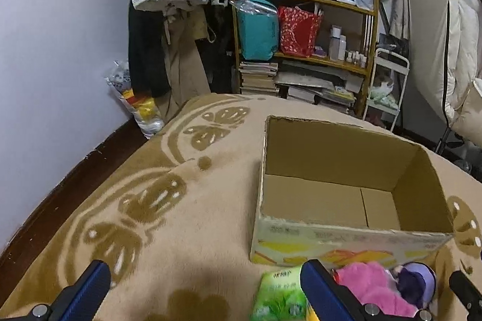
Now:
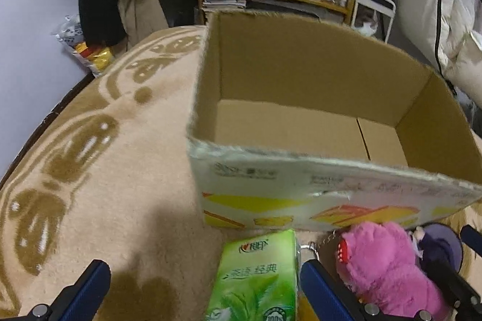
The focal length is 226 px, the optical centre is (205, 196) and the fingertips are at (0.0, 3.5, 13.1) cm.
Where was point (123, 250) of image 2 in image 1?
[192, 275]
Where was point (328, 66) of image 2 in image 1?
[341, 153]
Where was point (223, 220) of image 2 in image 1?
[264, 258]
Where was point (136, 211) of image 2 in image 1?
[202, 249]
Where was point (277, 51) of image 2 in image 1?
[305, 143]
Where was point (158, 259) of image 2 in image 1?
[217, 282]
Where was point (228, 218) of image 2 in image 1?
[268, 257]
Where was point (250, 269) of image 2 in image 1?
[280, 285]
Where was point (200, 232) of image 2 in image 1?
[247, 265]
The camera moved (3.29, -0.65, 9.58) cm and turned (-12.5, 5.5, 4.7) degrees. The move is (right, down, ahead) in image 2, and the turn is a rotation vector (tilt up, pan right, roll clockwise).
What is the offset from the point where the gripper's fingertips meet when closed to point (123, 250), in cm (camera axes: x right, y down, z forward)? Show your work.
Same point in image 1: (192, 275)
Lens distortion: too large to triangulate
Estimated depth ≈ 17.5 cm
Right of the camera ≈ -6.8 cm
Down from the camera ≈ 4.4 cm
Offset = (right, down, depth) - fingertips = (-6.8, 4.4, 17.5) - (0.0, 3.5, 13.1) = (-6.8, 0.9, 4.4) cm
Between the fingers? no
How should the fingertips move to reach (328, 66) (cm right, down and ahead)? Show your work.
Same point in image 1: (341, 153)
Lens distortion: too large to triangulate
Estimated depth ≈ 16.4 cm
Right of the camera ≈ 11.7 cm
Down from the camera ≈ -12.5 cm
Offset = (right, down, depth) - fingertips = (11.7, -12.5, 16.4) - (0.0, 3.5, 13.1) = (11.7, -16.0, 3.3) cm
Between the fingers? no
